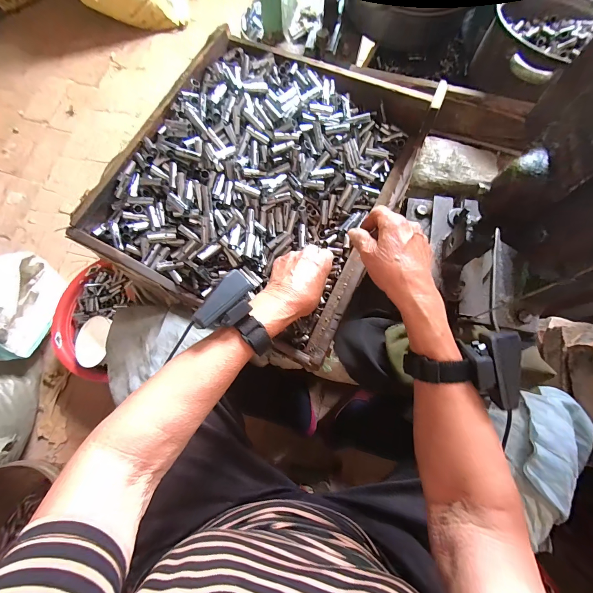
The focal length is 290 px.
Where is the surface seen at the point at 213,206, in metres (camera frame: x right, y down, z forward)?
(-0.120, -0.131, 0.417)

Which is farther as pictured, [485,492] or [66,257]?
[66,257]

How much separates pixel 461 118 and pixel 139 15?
153.1 centimetres

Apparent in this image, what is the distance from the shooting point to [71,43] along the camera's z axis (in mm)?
1298

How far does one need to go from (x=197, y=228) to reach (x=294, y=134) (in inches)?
8.01

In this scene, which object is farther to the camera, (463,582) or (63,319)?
(63,319)

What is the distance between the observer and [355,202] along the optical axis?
1.523ft

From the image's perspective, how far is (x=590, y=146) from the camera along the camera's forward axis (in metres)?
0.230

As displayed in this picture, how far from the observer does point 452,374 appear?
0.905 feet

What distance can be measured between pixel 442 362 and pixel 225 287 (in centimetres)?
22.9

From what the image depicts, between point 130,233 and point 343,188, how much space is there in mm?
330

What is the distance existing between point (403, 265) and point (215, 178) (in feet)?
0.975

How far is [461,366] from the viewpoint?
27.5cm

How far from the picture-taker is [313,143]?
0.452 metres

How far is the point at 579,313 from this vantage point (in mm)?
633

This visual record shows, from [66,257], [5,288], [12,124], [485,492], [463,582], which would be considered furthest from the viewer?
[12,124]

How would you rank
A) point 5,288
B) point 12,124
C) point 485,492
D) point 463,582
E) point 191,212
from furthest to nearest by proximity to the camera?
1. point 12,124
2. point 5,288
3. point 191,212
4. point 485,492
5. point 463,582

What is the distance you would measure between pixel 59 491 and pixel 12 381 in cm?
79.8

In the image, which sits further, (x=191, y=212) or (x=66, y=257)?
(x=66, y=257)

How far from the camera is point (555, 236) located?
0.257 meters

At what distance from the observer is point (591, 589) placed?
60.5 centimetres

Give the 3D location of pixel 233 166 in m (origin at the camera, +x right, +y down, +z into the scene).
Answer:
(-0.093, -0.193, 0.426)

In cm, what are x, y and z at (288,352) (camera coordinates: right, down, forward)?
(-1.1, 7.8, 40.1)
